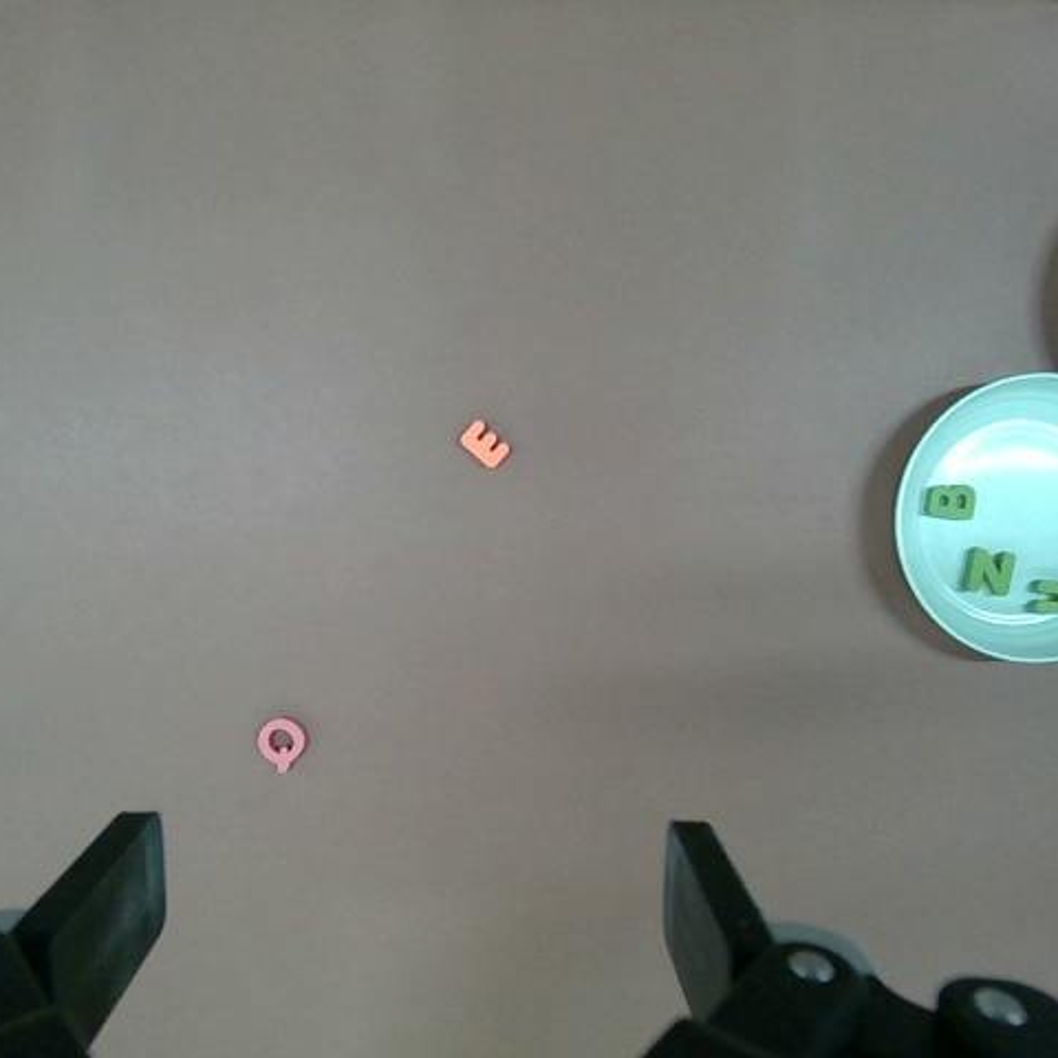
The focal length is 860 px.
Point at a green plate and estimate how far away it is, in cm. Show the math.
Pixel: (1032, 494)
Opposite edges: (1031, 375), (1031, 660)
Span in the image = 660 - 375 = 285 px
Real span: about 19.6 cm
Distance = focal length * real span / span in the image = 860 * 19.6 / 285 = 59.1 cm
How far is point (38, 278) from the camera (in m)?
0.603
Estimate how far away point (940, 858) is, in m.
0.617
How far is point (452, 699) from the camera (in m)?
0.615
